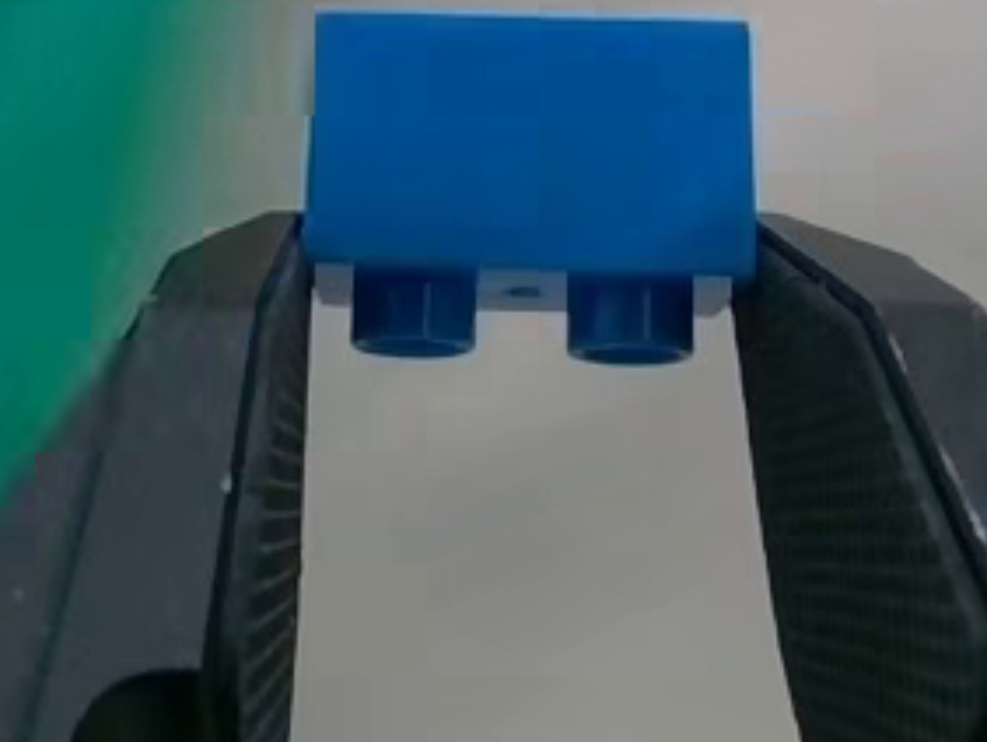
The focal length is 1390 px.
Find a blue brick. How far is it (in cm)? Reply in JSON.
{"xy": [533, 148], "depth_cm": 9.4}
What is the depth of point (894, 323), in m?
0.074
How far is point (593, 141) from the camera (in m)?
0.094
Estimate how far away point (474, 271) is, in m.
0.093
